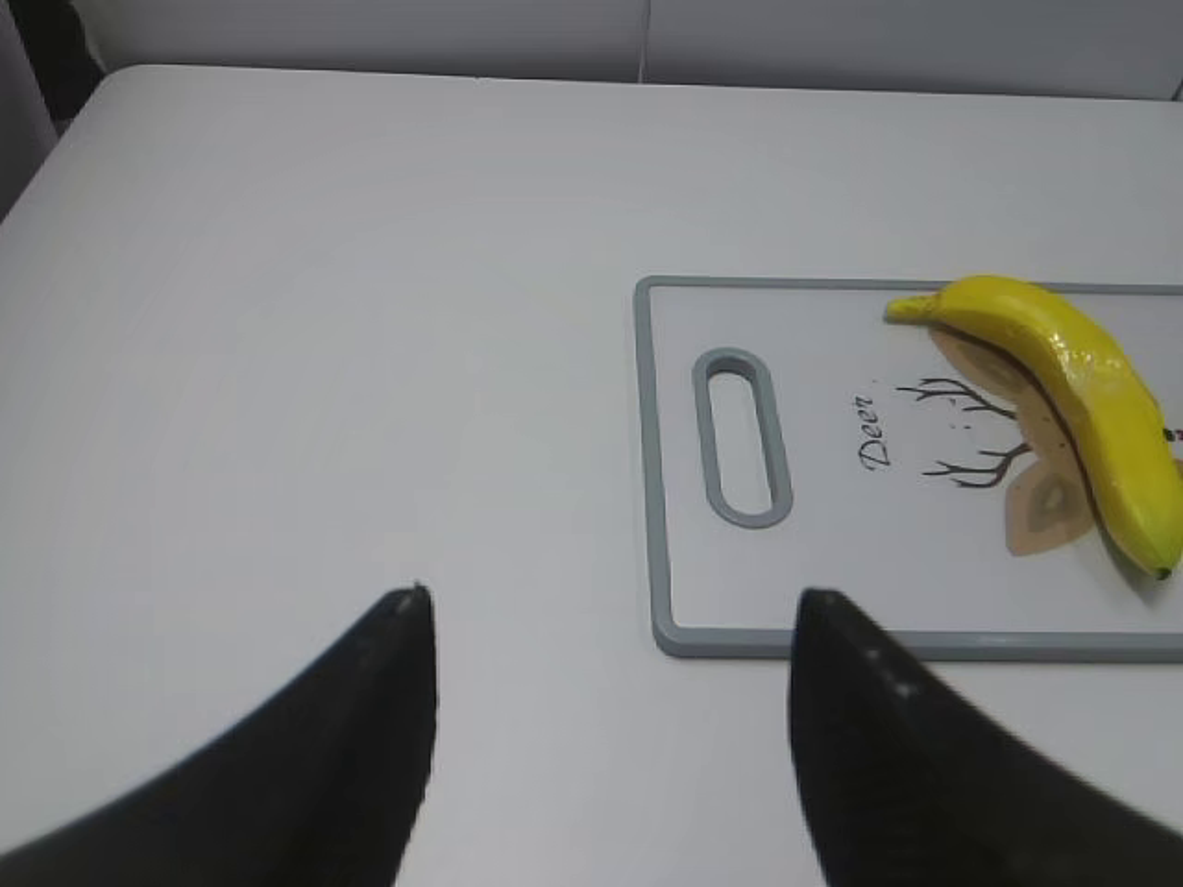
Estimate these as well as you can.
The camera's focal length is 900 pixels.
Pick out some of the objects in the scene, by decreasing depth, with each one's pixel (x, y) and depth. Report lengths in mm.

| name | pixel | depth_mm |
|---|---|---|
| white cutting board | [934, 485] | 427 |
| yellow banana | [1115, 425] | 416 |

